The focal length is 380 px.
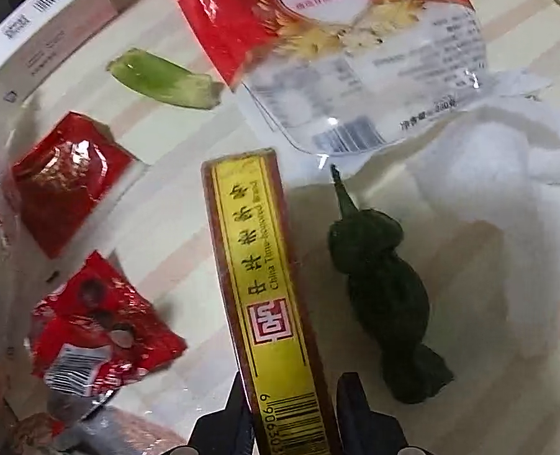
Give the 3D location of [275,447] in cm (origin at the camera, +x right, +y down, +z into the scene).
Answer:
(-0.2, 6.2, 9.7)

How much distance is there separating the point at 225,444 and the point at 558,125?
0.861ft

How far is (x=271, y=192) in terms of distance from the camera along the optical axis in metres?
0.112

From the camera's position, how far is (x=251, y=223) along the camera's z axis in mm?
110

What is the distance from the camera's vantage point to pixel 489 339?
17.8cm

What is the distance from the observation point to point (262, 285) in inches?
4.20

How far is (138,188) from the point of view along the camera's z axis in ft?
0.711

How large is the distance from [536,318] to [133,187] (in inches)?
9.68

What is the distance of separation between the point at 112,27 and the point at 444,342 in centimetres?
31.9

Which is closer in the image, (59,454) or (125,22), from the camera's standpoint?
(59,454)

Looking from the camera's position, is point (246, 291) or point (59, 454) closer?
point (246, 291)

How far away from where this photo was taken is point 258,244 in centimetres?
10.9

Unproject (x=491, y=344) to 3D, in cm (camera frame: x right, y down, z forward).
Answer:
(11.4, 6.0, 17.7)

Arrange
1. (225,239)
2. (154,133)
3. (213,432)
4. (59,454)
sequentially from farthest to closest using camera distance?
(154,133) → (59,454) → (225,239) → (213,432)

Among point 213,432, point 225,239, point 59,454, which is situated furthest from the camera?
point 59,454

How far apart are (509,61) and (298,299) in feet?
0.780

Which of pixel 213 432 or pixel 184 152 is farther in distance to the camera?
pixel 184 152

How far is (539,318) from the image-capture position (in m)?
0.177

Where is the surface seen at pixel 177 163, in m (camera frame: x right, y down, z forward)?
(-0.060, -0.039, 0.220)

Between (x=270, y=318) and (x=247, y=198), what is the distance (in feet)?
0.115

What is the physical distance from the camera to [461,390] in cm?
17.2

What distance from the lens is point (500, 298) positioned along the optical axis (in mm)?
184
